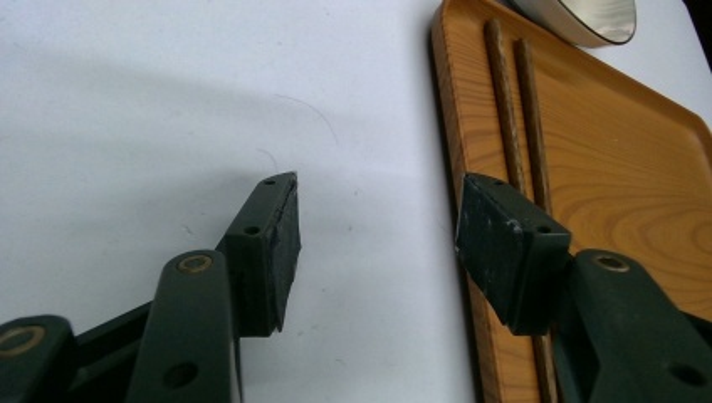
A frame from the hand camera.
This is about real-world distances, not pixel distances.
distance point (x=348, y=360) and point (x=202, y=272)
~6.5 cm
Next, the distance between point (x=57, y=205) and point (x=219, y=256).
~4.4 cm
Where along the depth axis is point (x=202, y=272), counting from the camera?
~6.5 cm
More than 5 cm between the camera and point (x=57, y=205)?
yep
